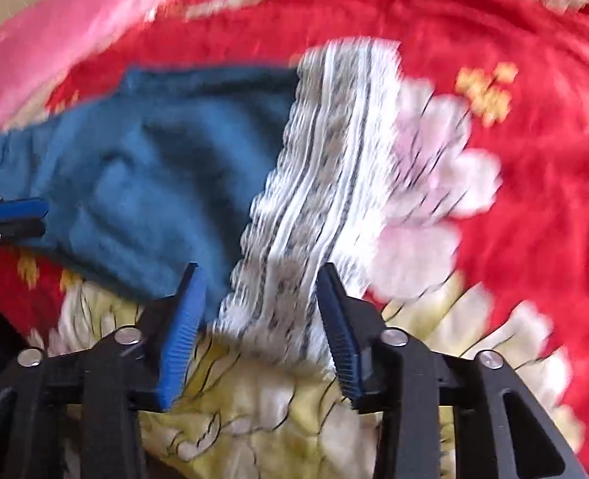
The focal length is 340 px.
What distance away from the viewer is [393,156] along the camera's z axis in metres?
0.184

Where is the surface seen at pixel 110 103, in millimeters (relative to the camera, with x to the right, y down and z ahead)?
(-202, -146, 308)

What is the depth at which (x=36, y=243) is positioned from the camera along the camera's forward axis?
0.227 m

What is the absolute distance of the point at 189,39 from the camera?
377mm

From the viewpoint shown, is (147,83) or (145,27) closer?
(147,83)

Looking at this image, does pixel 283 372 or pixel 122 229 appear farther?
pixel 122 229

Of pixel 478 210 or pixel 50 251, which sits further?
pixel 50 251

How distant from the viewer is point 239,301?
0.518 feet

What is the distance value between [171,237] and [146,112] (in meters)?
0.148

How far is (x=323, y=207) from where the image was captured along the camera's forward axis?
0.562 ft

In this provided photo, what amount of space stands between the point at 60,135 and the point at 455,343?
396mm

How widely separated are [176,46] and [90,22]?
1.654 ft

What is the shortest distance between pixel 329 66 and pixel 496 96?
0.118 metres

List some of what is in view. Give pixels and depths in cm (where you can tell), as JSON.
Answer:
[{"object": "patterned white waistband", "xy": [328, 183], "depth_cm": 17.8}, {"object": "red floral blanket", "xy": [585, 183]}]

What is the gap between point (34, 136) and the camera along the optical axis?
0.315 metres

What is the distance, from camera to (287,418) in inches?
5.22

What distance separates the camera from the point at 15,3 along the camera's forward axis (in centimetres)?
126.4

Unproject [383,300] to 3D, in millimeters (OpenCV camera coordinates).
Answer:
(40, 28, 144)
